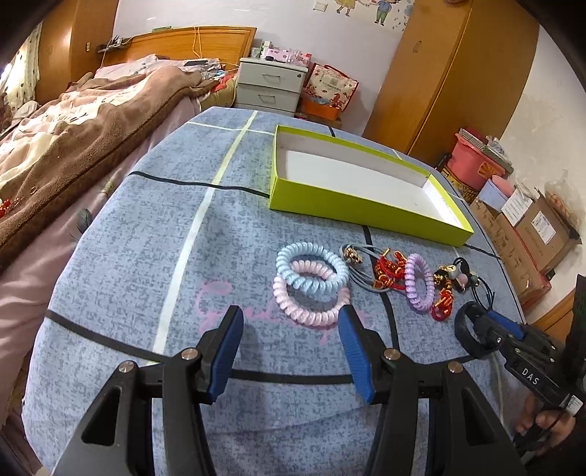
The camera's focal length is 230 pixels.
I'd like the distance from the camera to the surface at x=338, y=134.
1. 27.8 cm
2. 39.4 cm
2
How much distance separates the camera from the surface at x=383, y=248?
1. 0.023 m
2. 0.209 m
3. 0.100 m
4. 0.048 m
2
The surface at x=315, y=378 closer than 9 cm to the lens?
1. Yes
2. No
2
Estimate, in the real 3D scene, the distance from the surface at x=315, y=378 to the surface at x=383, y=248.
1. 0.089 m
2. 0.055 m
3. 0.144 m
3
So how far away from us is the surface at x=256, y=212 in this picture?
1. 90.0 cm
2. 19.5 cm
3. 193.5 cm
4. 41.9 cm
2
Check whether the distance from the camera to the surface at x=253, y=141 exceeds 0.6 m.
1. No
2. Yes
1
